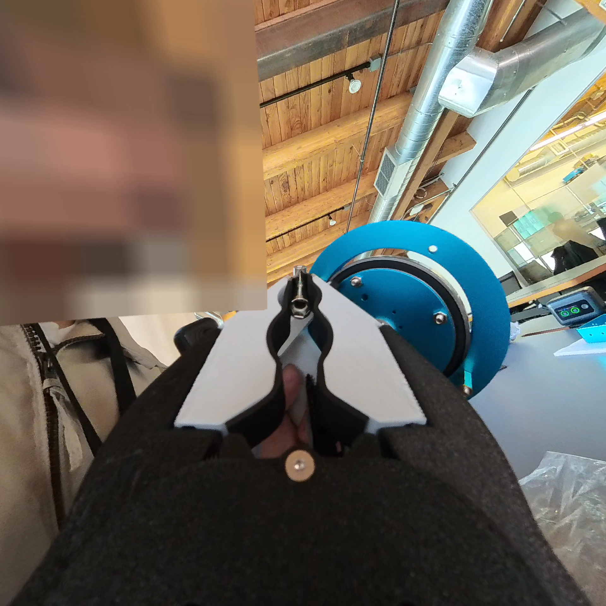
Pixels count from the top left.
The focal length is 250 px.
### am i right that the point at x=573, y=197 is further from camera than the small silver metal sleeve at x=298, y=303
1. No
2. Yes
2

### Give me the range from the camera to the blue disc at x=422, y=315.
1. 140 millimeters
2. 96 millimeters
1

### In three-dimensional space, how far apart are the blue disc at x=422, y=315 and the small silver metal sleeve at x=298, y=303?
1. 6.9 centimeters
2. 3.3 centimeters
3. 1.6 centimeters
1

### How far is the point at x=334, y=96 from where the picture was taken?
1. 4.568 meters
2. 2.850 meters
2

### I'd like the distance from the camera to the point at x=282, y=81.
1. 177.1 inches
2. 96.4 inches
2

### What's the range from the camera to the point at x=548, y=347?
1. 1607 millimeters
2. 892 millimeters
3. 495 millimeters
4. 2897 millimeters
3

